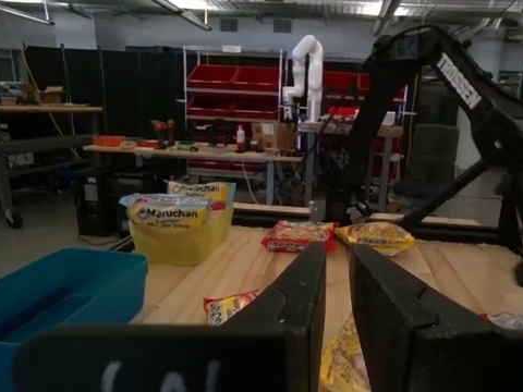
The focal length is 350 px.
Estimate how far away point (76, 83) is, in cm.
406.5
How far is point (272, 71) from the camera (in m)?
4.499
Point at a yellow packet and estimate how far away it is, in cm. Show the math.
Position in the image: (385, 235)
Endpoints: (347, 226), (409, 246)
Size in pixels = √((409 - 347)² + (246 - 226)²) = 65 px
Real size ≈ 11.9 cm
Depth = focal length × real size / size in pixels = 350 × 11.9 / 65 = 64.1 cm
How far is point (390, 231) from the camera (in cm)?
66.2
